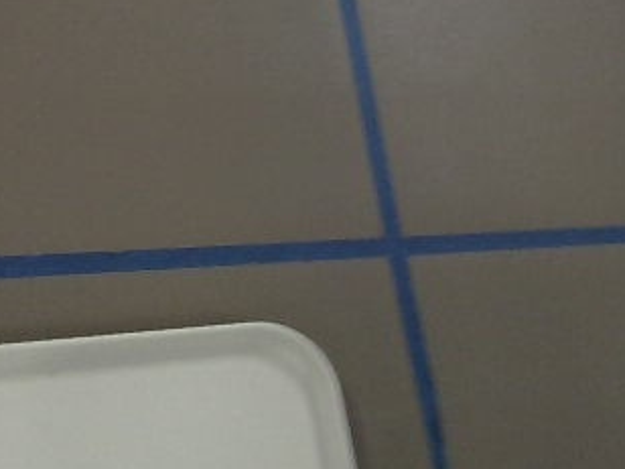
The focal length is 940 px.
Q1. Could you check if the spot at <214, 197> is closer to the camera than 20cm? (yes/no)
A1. No.

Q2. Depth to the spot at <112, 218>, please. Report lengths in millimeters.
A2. 417mm.

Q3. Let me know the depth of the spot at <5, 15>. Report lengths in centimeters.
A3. 43.6cm.

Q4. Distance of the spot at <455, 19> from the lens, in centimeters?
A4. 50.4cm.

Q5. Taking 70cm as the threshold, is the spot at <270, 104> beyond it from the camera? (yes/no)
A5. No.

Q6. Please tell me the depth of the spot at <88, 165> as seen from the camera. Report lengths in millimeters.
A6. 422mm.

